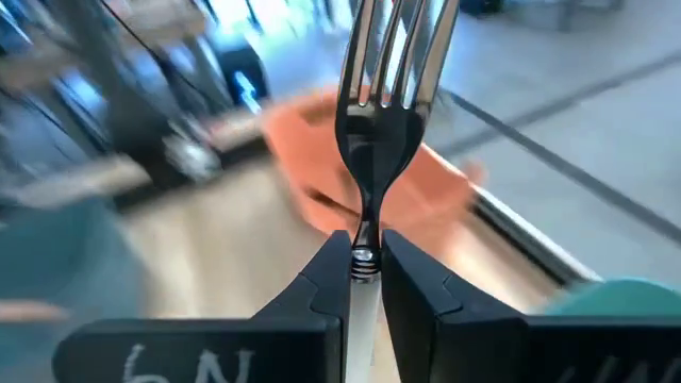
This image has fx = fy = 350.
Guess how far the point at (613, 89) is from the lens.
A) 3.96 m
B) 2.05 m
C) 14.79 m
D) 7.65 m
B) 2.05 m
What is the distance between the camera and the point at (329, 25)?
A) 1.84 m
B) 0.94 m
C) 3.61 m
C) 3.61 m
Could you estimate how far the point at (273, 87) is from the camera?
A) 2.80 m
B) 1.35 m
A) 2.80 m
Figure out the depth difference between the point at (641, 263) and the closer point at (168, 306)
A) 0.82 m
B) 0.45 m
A) 0.82 m
I'd like the distance from the camera to the point at (271, 65).
A) 1.43 m
B) 3.15 m
B) 3.15 m
depth of the point at (565, 271)
A) 0.95 m
B) 0.59 m
C) 0.37 m
D) 1.52 m
C) 0.37 m
How far is the point at (329, 25) away from the point at (565, 271)?
A) 5.48 m
B) 3.73 m
C) 11.79 m
D) 8.04 m
B) 3.73 m
